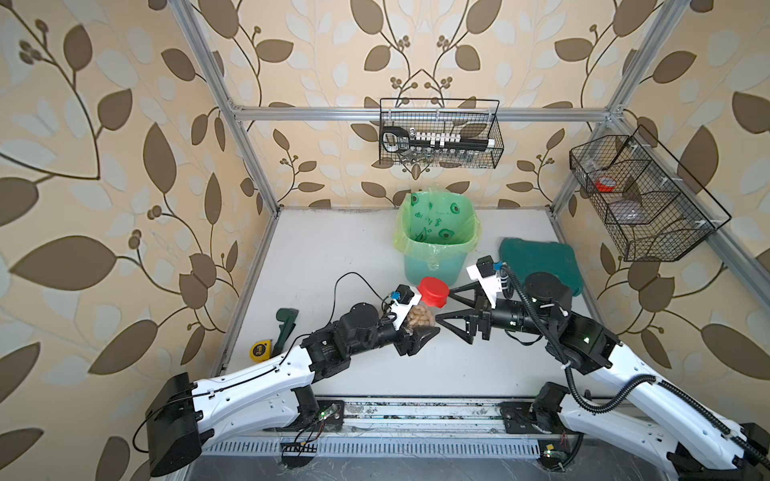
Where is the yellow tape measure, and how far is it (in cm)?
(260, 350), 84.2 cm
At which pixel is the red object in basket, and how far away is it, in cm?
(603, 184), 81.7 cm
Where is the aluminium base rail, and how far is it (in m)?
(486, 417), 0.761 m
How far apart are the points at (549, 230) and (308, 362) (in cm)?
102.2
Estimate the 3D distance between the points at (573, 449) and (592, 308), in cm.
45.1
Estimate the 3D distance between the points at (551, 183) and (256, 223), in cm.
114.1
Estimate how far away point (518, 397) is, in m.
0.790
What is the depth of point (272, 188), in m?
1.194
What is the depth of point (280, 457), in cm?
70.3
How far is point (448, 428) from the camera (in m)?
0.741
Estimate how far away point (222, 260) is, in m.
0.927
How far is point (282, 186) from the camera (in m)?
1.181
